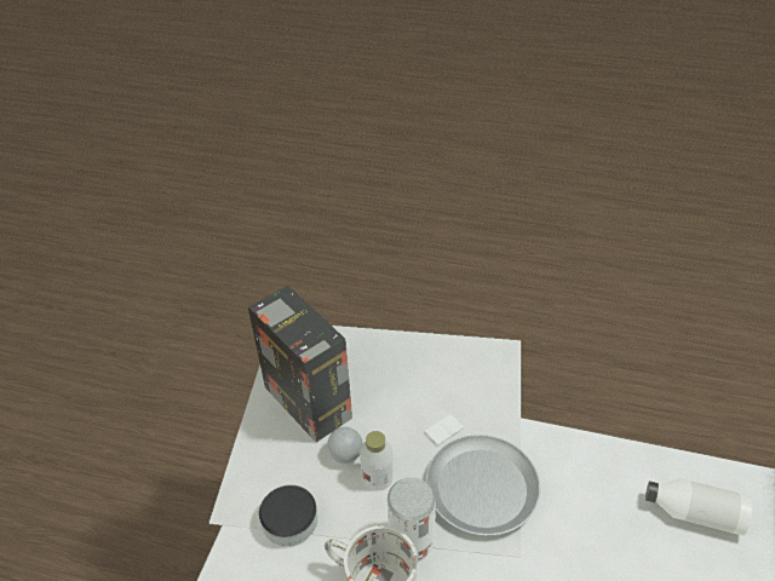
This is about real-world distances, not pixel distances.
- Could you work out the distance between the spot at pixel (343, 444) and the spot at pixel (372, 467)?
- about 6.8 cm
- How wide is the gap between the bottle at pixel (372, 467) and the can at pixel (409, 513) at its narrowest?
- about 6.0 cm
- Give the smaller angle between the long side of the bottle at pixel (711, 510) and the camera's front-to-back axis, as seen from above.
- about 71°
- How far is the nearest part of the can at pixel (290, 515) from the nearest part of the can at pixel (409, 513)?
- about 10.9 cm
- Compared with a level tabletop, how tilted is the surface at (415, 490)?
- about 0°
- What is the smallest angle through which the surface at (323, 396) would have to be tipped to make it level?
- about 90°
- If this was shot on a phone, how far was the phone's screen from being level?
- about 46°
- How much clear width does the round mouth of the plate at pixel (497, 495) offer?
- about 16.9 cm
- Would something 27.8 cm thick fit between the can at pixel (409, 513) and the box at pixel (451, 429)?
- no
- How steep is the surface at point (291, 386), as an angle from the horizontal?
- about 90°
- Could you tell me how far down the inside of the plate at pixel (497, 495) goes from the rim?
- about 1.4 cm
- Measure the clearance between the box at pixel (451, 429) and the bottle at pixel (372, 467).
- about 8.6 cm
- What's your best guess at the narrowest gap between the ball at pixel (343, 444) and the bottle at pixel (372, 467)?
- about 1.3 cm
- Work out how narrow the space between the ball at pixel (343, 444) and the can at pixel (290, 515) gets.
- about 6.8 cm
